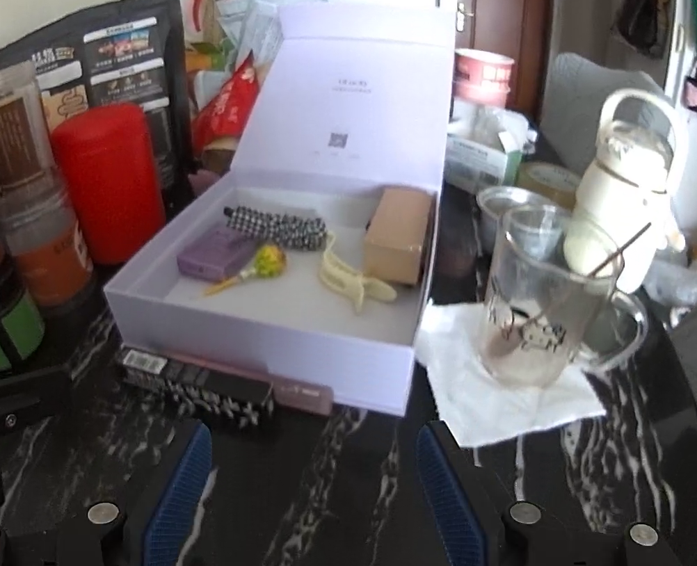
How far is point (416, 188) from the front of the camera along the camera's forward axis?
411 millimetres

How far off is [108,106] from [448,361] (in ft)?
1.316

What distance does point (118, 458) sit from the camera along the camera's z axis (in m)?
0.229

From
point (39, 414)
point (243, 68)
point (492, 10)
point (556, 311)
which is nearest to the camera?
point (39, 414)

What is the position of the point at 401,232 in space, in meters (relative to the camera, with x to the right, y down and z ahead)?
(0.042, -0.040, 0.336)

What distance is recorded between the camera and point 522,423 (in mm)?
260

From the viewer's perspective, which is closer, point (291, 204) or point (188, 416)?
point (188, 416)

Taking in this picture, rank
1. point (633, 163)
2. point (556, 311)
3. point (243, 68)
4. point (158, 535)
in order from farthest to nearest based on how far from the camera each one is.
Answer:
point (243, 68) → point (633, 163) → point (556, 311) → point (158, 535)

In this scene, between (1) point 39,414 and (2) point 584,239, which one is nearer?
(1) point 39,414

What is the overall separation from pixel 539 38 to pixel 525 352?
397.5cm

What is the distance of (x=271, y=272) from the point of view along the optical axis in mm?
372

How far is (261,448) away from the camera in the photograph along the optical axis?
0.805 ft

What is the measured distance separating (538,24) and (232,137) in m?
3.820

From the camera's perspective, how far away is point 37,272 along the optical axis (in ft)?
0.991

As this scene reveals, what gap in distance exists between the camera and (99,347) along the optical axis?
306 millimetres

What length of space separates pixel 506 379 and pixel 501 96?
422 mm

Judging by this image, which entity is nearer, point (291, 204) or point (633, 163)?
point (633, 163)

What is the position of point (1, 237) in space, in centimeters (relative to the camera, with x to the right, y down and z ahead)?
(-29.0, -4.5, 27.3)

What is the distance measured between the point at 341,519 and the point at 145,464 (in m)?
0.126

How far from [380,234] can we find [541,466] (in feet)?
0.677

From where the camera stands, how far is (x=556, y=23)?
286.9 centimetres

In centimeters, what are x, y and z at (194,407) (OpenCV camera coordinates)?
(-10.3, 8.3, 26.6)

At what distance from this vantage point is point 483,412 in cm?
26.8
